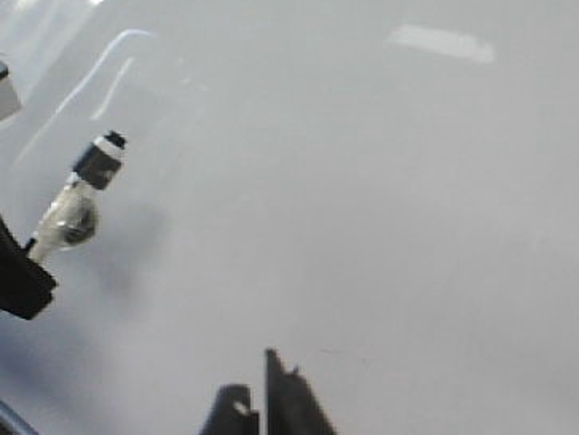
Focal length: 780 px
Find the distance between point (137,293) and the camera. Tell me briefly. I'd say 57.1 centimetres.
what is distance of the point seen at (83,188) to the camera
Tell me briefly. I'd say 55.2 centimetres.
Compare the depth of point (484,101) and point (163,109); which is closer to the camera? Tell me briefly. Looks like point (484,101).
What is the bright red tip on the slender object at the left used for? The tip is black, not red.
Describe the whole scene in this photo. A mostly bare, pale grey surface with shiny reflections fills the view. At the left edge is a black part next to a slender object with a clear or shiny bulge, a dark band and a black tip. Blurry dark shapes, probably the gripper's fingers, poke up from the bottom edge.
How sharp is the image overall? Soft and blurry
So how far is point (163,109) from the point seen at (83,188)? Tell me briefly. It comes to 8.0 centimetres.
